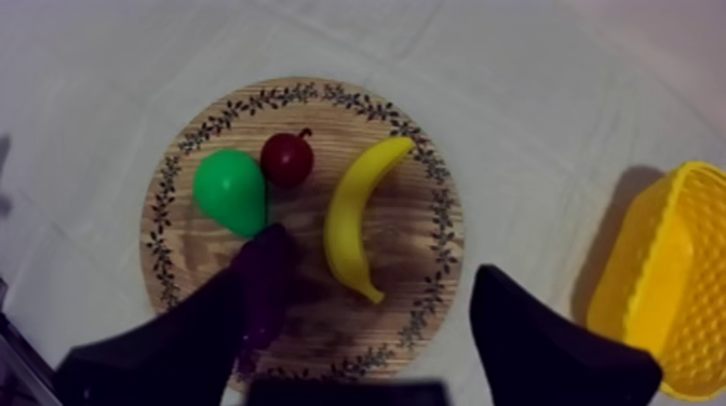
The depth of the yellow basket at (660, 282) is 39 cm.
The depth of the spot at (686, 198) is 38 cm.
The depth of the spot at (41, 133) is 37 cm.
The depth of the spot at (388, 332) is 36 cm.
